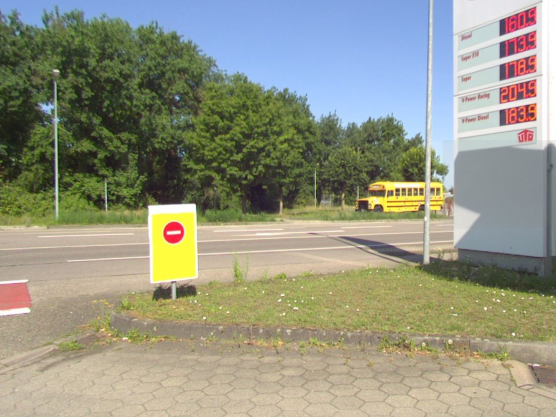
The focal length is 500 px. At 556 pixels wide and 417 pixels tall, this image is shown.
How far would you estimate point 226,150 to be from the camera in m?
32.3

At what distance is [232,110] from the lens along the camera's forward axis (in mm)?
32276

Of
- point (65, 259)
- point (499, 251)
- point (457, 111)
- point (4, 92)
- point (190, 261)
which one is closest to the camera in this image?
point (190, 261)

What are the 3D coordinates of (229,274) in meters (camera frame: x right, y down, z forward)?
(-0.92, 1.25, 9.78)

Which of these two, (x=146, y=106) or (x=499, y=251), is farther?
(x=146, y=106)

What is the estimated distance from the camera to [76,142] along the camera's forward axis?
116ft

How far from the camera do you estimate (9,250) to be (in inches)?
518

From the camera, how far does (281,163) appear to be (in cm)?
3301

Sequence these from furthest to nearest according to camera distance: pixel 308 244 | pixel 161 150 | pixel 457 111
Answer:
pixel 161 150 > pixel 308 244 > pixel 457 111

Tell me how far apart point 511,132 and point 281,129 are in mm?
25360

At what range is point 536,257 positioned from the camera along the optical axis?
27.5 feet

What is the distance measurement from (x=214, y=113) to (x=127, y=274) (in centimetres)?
2462

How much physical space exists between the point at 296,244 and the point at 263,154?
17.8 meters

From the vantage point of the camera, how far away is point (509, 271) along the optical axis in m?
8.25

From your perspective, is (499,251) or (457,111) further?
(457,111)

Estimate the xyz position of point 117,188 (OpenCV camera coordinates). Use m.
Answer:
(-11.53, -1.41, 36.99)

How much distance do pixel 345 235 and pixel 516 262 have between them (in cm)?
1017

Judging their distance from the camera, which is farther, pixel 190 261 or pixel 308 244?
pixel 308 244

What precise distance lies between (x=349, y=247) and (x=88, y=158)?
1089 inches

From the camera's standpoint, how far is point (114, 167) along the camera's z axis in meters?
39.8

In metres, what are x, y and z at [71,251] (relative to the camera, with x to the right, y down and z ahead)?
(-5.15, 1.06, 12.88)

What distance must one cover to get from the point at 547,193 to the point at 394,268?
119 inches

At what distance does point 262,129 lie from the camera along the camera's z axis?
3169cm
